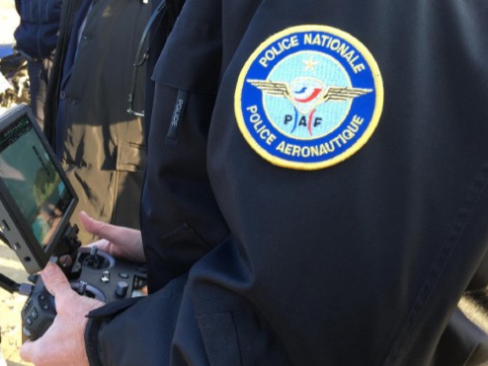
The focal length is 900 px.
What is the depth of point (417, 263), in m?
0.566
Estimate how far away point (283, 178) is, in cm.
57.1
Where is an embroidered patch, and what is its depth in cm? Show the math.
Location: (309, 98)
Edges: (244, 135), (372, 60)
Size in the image = sqrt((372 - 244)**2 + (135 - 60)**2) = 148 px
Actual size ~ 9.4 cm
Depth = focal length * actual size / size in the image = 900 * 9.4 / 148 = 57.2 cm
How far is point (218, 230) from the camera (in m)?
0.672
